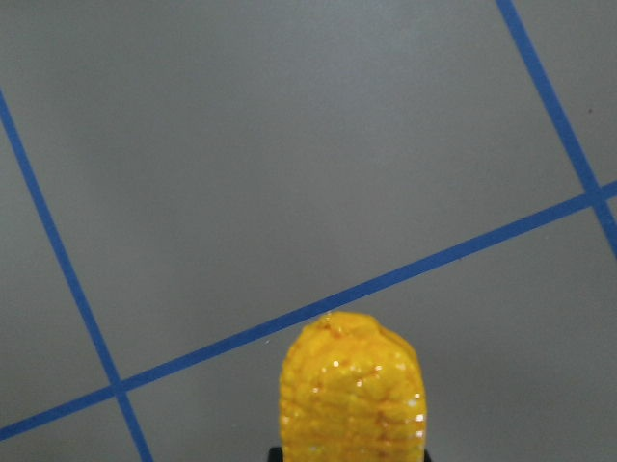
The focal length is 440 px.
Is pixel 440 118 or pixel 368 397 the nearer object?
pixel 368 397

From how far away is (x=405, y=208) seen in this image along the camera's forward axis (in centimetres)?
33.1

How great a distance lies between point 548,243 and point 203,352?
10.72 inches

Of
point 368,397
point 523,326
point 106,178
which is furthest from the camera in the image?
point 106,178

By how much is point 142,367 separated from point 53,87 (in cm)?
24.4

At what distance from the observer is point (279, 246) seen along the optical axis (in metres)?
0.345

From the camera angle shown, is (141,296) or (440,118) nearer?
(440,118)

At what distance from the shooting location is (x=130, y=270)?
0.363m

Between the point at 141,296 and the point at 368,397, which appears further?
the point at 141,296

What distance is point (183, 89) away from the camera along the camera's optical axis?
355 millimetres

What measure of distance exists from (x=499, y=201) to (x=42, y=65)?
38.3 cm

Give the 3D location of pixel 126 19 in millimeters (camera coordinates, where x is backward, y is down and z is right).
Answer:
(-361, -171, -148)

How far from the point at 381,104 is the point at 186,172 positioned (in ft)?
0.528

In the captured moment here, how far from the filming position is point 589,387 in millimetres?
315

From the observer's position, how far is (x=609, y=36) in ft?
1.019

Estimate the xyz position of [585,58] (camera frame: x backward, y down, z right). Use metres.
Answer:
(-0.313, -0.121, 0.196)

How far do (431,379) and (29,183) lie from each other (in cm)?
36.3

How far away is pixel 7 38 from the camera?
0.376 metres

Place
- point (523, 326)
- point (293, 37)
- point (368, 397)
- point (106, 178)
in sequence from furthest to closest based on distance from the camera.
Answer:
point (106, 178) > point (293, 37) > point (523, 326) > point (368, 397)

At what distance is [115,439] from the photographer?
36.6cm

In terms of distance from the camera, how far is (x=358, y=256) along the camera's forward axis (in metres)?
0.337

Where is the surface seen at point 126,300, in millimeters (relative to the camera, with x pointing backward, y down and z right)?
(-363, 58, -149)

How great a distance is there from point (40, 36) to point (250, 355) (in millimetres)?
319
